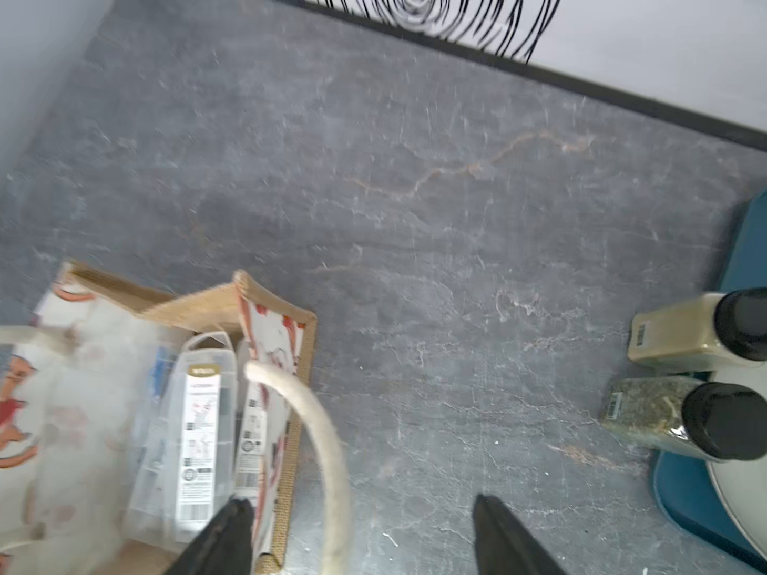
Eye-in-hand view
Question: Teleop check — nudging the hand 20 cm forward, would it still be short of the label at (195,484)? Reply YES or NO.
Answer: NO

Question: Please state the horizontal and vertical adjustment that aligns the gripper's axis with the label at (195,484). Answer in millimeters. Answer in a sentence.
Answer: In the gripper's own frame, pointing the fingers straight at the label at (195,484) calls for a shift of 116 mm to the left and 117 mm down.

